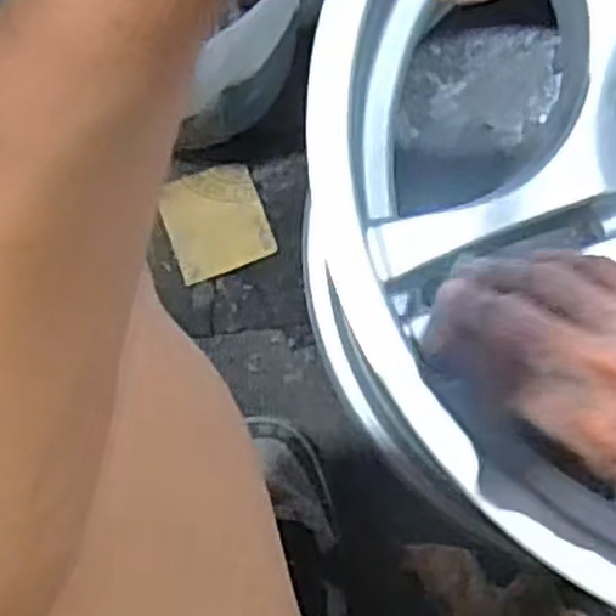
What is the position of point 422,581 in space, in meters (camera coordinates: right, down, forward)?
(0.074, 0.178, 0.615)

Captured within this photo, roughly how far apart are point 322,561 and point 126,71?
1.517 feet

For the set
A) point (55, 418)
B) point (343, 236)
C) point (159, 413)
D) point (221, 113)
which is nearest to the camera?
point (55, 418)

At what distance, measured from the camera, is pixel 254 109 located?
62.8cm

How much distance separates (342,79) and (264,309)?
25.3 cm

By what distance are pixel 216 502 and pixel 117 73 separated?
147mm

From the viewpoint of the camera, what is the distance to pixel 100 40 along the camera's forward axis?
0.559 feet

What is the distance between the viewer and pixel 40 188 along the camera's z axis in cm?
17.7

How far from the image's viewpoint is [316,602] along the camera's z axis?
0.574 meters

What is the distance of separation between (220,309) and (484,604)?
25.9 cm

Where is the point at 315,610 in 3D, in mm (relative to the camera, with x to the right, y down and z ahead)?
(4, 185, 572)

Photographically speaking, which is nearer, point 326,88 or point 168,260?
point 326,88

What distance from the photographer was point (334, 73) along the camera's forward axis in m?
0.429

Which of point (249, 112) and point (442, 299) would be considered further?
point (249, 112)

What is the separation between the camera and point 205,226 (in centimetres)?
65.3

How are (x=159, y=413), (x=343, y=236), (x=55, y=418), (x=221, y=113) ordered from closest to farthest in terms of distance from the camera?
(x=55, y=418)
(x=159, y=413)
(x=343, y=236)
(x=221, y=113)

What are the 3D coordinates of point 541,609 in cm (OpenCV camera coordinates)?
(14.5, 18.7, 59.3)

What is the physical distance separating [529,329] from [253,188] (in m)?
0.324

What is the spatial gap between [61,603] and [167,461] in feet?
0.159

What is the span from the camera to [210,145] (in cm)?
62.9

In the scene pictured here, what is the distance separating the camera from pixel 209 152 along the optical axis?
0.655 meters

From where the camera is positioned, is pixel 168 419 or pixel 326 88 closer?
pixel 168 419

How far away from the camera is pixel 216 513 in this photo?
27.9 centimetres
